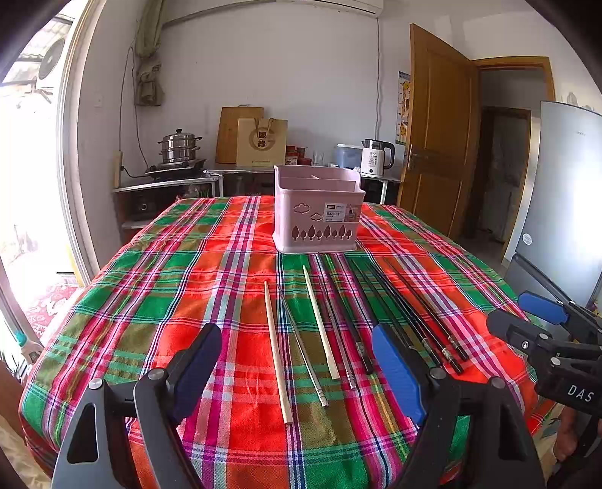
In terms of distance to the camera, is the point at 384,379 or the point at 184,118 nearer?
the point at 384,379

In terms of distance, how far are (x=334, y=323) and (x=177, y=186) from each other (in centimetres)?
140.0

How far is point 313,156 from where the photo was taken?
1574 mm

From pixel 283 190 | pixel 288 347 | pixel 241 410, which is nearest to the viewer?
pixel 241 410

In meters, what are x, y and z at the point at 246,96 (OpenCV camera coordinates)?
(-0.388, -1.102, 1.436)

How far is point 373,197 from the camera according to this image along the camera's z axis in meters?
1.601

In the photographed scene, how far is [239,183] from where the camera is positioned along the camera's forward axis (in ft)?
5.113

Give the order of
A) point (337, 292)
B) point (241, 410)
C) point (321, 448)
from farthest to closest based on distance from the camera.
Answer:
point (337, 292) → point (241, 410) → point (321, 448)

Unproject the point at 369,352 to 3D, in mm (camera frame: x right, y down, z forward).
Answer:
(69, 108, 210)

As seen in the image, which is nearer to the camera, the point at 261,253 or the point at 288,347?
the point at 288,347

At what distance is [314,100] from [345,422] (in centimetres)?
184.2

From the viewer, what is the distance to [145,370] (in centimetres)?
15.9

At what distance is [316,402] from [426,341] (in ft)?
0.471

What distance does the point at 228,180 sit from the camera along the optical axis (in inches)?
59.42

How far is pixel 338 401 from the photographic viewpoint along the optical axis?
159mm

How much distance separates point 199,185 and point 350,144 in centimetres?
114.6

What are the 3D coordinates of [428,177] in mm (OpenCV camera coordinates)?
(905, -495, 1433)

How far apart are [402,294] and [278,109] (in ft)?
5.395

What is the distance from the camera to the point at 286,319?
249 millimetres

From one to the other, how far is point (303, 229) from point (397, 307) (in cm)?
19.4

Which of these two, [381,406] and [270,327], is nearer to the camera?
[381,406]

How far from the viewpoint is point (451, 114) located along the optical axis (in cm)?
126.2

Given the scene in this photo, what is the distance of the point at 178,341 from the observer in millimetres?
197
